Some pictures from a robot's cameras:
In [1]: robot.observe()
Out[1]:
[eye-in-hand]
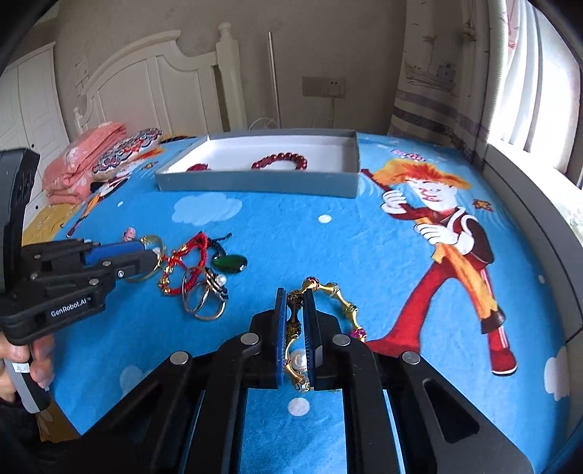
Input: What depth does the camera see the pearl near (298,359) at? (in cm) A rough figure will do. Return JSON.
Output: {"result_cm": 12}
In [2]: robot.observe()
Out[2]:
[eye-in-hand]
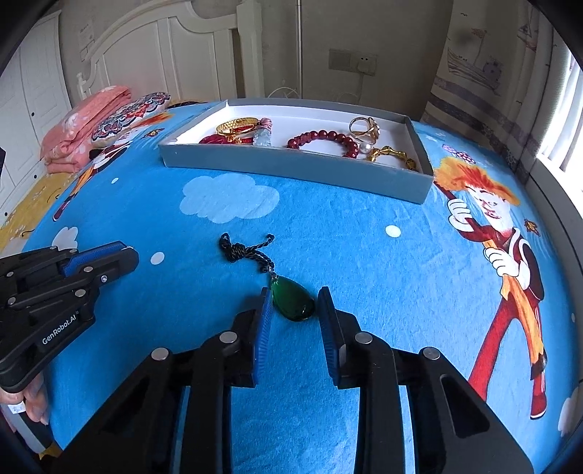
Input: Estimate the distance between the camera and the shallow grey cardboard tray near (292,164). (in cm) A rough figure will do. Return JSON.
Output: {"result_cm": 19}
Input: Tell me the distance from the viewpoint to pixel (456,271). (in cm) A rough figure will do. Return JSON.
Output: {"result_cm": 14}
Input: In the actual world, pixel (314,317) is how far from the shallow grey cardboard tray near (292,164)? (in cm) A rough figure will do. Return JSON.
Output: {"result_cm": 13}
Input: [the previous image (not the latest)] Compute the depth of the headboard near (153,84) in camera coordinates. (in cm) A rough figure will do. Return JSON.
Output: {"result_cm": 79}
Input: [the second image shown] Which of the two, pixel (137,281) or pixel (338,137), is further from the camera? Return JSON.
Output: {"result": "pixel (338,137)"}
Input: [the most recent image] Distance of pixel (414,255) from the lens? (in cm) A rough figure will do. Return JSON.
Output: {"result_cm": 15}
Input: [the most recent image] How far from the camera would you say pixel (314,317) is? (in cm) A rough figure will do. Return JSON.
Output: {"result_cm": 12}
